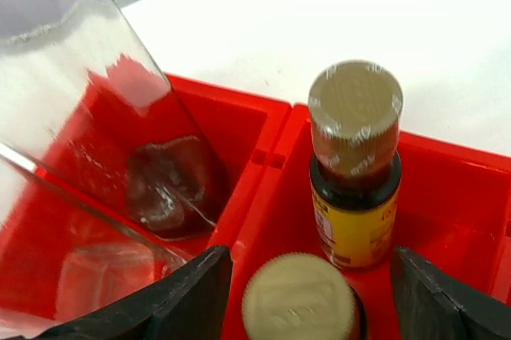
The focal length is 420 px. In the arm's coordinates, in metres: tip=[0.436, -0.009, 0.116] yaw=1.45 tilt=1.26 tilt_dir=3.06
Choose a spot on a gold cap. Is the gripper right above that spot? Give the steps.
Gold cap: pixel (298, 300)
Where the gripper would land: (331, 302)
Gap right in the image ≈ 0.003 m
Gap up in the image ≈ -0.023 m
Image right, in the arm's axes = (cos(yaw), sin(yaw)) = (cos(1.45), sin(1.45)) = (0.121, 0.993)
Image up, in the arm's axes = (-sin(yaw), cos(yaw)) = (-0.993, 0.121)
Move = gap right × image right + gap up × image up = 0.003 × (0.121, 0.993) + (-0.023) × (-0.993, 0.121) = (0.023, 0.000) m
New position = tip + move = (0.436, -0.009) + (0.023, 0.000) = (0.459, -0.009) m
Length of the move = √(0.023² + 0.000²) = 0.023 m
Lined up (within 0.02 m)? 0.023 ≥ 0.02, so no
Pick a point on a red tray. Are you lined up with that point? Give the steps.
Red tray: pixel (464, 198)
Where the gripper would land: (331, 302)
Gap right in the image ≈ 0.071 m
Gap up in the image ≈ 0.042 m
Image right, in the arm's axes = (cos(yaw), sin(yaw)) = (cos(1.45), sin(1.45)) = (0.121, 0.993)
Image up, in the arm's axes = (-sin(yaw), cos(yaw)) = (-0.993, 0.121)
Move = gap right × image right + gap up × image up = 0.071 × (0.121, 0.993) + 0.042 × (-0.993, 0.121) = (-0.033, 0.076) m
New position = tip + move = (0.436, -0.009) + (-0.033, 0.076) = (0.403, 0.067) m
Length of the move = √((-0.033)² + 0.076²) = 0.083 m
Lined up (within 0.02 m)? 0.083 ≥ 0.02, so no
